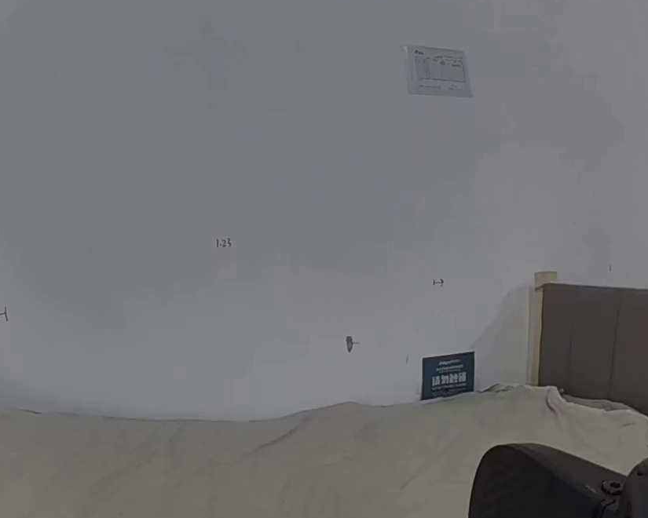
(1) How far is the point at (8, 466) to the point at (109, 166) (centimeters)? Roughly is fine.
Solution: 79 cm or so.
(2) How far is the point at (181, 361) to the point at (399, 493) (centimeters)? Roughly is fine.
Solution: 67 cm or so.
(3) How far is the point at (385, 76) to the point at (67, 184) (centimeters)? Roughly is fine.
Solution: 96 cm or so.
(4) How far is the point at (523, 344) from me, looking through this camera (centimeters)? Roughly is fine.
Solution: I'd estimate 135 cm.
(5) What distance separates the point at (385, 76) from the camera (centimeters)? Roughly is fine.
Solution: 125 cm from the camera.
